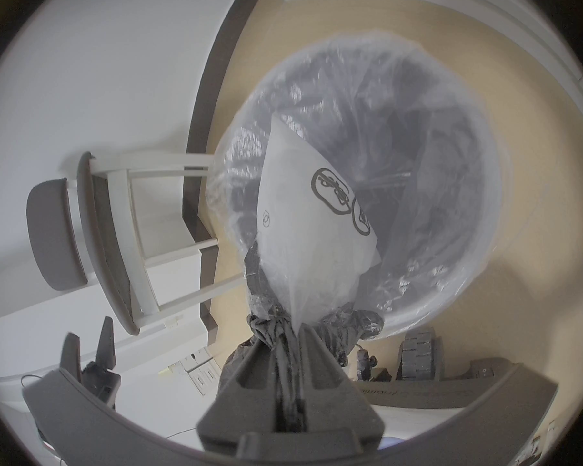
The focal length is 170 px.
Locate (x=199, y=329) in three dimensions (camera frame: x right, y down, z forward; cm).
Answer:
(-70.4, 73.7, 106.0)

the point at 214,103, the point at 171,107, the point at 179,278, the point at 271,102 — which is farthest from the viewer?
the point at 179,278

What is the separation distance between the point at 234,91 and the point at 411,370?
890 mm

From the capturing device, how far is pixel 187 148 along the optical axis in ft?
2.039

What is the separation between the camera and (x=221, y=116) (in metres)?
0.566

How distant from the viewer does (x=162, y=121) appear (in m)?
0.473

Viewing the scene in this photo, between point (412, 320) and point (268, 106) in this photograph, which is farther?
point (268, 106)

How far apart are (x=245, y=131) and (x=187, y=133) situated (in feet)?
2.207

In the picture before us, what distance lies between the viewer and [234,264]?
28.49 inches

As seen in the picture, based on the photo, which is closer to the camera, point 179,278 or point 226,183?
point 226,183

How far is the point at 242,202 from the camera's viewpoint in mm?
184

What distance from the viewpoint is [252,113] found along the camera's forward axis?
0.135 metres

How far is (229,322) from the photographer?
3.146 feet

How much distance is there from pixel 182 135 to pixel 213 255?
22.98 inches

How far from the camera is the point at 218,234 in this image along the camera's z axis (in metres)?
0.767

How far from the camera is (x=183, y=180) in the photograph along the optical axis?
708 millimetres

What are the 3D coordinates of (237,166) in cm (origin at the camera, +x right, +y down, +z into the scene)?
(-5.7, -7.2, 16.9)

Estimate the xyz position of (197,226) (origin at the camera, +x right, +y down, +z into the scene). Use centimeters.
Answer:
(-50.5, -3.8, 82.9)

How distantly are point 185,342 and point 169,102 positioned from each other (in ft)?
4.707

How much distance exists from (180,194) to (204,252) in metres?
0.327

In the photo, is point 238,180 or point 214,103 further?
point 214,103

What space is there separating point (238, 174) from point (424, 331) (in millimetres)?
395

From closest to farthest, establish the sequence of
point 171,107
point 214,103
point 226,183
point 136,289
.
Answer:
point 226,183
point 136,289
point 171,107
point 214,103
